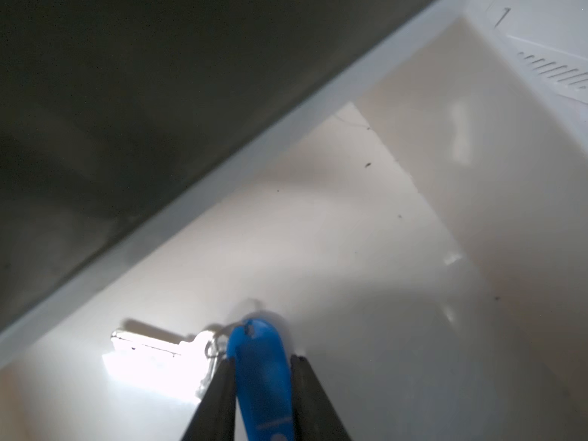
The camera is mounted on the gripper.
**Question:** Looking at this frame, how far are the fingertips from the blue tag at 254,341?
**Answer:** It's 0.5 inches.

